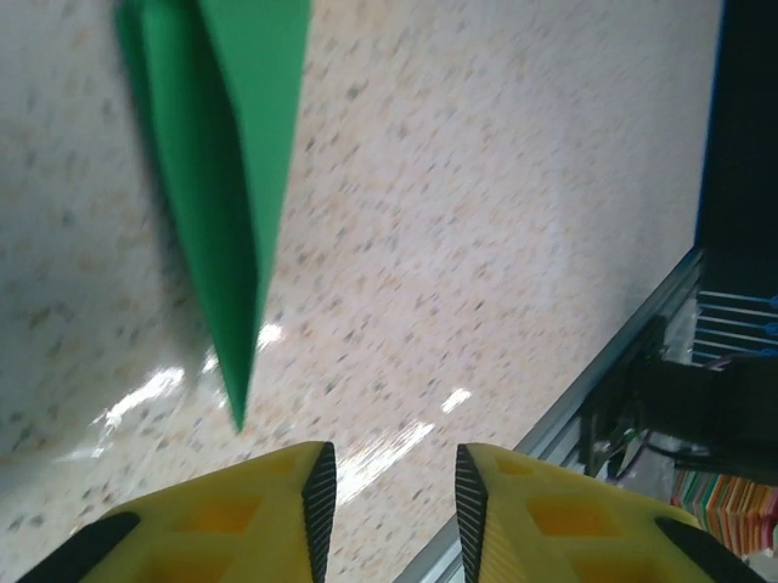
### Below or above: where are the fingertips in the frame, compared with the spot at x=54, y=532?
above

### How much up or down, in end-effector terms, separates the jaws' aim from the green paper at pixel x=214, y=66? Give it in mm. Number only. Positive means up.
+70

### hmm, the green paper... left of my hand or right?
left

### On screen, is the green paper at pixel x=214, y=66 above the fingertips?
yes

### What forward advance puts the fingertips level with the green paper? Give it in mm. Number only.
45

